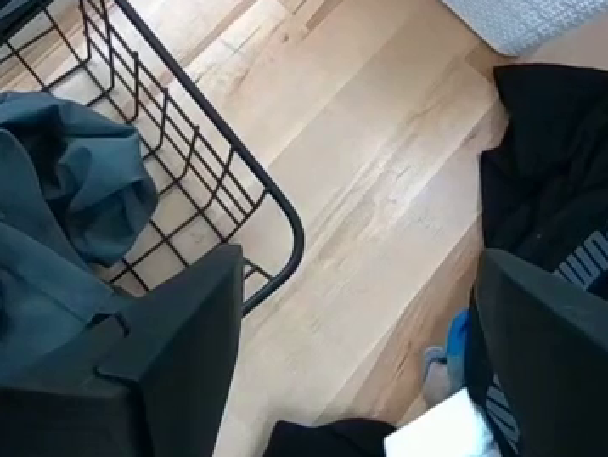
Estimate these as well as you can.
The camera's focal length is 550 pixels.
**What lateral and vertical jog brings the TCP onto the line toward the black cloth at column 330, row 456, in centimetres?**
left by 0.0 cm / down by 21.0 cm

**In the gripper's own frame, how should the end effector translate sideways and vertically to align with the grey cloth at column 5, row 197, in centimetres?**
left by 15.4 cm / down by 3.7 cm

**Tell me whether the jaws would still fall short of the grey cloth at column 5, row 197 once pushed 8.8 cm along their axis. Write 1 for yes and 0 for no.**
1

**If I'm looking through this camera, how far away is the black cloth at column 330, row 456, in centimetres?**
approximately 33.1 cm

